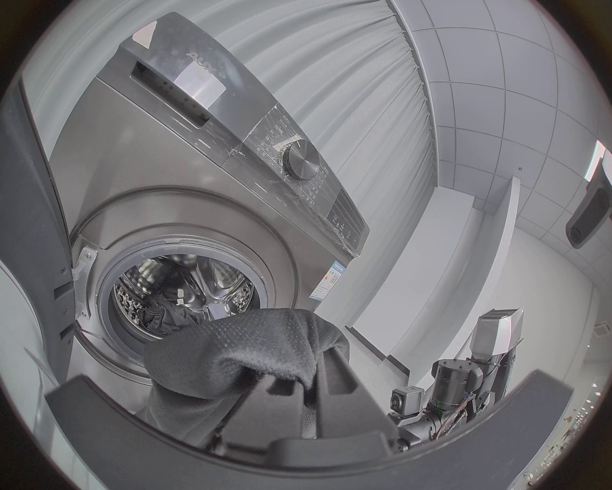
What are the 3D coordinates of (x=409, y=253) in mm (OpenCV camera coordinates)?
(1569, 134, 2256)

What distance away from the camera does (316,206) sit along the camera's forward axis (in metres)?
0.276

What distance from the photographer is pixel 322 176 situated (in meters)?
0.269

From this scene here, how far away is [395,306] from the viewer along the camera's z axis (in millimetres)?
2108

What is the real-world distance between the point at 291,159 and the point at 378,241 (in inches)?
65.07

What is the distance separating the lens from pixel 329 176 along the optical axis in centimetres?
28.2

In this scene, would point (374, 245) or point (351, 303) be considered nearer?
point (374, 245)

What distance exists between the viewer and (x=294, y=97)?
0.633 metres

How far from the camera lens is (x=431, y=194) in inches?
93.39

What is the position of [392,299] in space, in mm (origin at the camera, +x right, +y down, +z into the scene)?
(1258, 797, 2158)

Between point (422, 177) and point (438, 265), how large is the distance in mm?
1262

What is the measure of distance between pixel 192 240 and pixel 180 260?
339mm

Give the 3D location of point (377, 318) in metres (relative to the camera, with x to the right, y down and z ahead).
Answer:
(1.049, 1.072, 2.173)

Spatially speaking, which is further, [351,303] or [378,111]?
[351,303]

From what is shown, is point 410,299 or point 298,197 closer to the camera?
point 298,197

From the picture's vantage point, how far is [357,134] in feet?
3.047

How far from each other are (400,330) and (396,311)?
0.914 ft

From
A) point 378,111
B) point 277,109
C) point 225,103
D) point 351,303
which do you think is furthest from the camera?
point 351,303

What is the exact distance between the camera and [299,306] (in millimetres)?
385

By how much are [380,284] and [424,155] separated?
1.838m

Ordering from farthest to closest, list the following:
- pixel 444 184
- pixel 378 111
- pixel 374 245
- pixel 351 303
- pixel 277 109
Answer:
1. pixel 444 184
2. pixel 351 303
3. pixel 374 245
4. pixel 378 111
5. pixel 277 109

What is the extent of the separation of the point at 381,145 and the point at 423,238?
177.5 cm

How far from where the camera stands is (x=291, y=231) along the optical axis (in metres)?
0.278
